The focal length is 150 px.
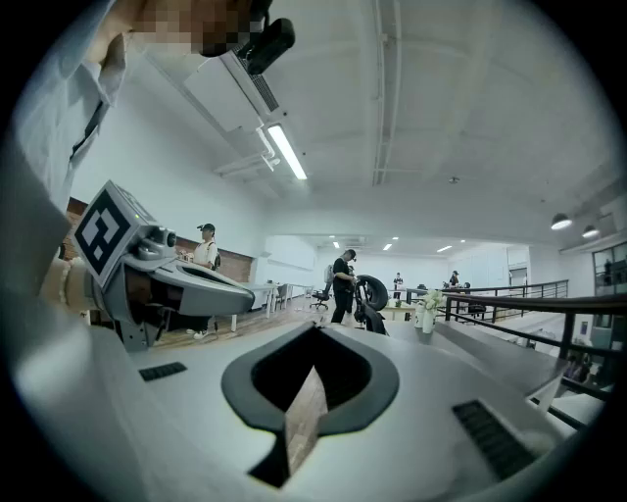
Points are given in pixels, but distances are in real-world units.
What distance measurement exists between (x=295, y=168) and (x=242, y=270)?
2.574 metres

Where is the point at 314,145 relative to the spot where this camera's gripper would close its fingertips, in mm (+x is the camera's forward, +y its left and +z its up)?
(2205, 5, 1884)

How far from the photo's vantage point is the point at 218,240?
8.268 feet

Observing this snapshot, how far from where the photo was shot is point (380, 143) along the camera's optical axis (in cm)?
197.2

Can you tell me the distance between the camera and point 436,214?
2650 mm

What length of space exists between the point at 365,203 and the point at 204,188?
3.233 metres

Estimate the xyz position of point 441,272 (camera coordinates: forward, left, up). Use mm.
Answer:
(4212, -4402, -827)

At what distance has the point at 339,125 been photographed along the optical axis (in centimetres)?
187.1

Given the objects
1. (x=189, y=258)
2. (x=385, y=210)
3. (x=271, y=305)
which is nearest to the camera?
(x=189, y=258)

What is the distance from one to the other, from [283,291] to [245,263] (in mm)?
1402

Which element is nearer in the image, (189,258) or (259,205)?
(189,258)

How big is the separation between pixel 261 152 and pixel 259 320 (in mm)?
3151

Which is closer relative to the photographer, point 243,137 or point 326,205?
point 243,137

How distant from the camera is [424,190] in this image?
2764 mm

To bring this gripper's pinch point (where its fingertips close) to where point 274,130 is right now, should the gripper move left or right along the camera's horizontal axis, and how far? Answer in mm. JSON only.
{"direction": "left", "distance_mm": 519}

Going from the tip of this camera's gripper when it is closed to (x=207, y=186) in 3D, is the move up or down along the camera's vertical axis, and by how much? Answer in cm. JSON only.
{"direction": "up", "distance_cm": 112.8}

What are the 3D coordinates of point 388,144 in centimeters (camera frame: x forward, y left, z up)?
(199.3, -120.2, 171.7)

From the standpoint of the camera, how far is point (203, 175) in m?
2.000

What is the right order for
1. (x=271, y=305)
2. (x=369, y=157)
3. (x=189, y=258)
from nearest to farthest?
(x=189, y=258) < (x=369, y=157) < (x=271, y=305)

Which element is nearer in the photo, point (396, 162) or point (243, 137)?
point (243, 137)

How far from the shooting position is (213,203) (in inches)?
90.12

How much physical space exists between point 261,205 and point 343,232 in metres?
2.207

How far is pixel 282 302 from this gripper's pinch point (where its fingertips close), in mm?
4789

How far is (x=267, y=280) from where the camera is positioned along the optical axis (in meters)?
4.045

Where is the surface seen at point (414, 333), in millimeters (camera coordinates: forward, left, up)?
(860, -718, -618)

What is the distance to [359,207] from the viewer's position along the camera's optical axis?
10.476 feet

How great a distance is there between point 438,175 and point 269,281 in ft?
16.403
